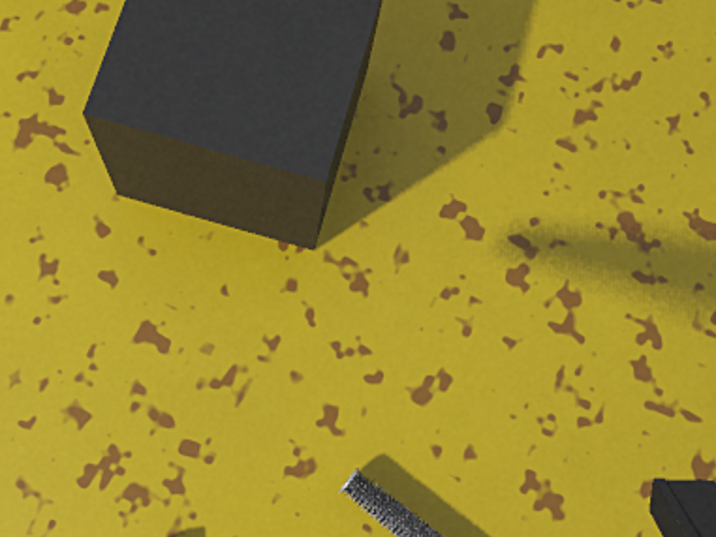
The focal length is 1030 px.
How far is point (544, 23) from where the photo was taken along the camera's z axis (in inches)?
11.74

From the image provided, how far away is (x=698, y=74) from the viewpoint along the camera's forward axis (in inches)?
11.74

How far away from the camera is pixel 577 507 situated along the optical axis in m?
0.26

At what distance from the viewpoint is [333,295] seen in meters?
0.27

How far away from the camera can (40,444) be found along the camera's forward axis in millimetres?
256

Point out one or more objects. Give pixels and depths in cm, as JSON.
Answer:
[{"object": "block", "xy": [235, 76], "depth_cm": 22.6}]
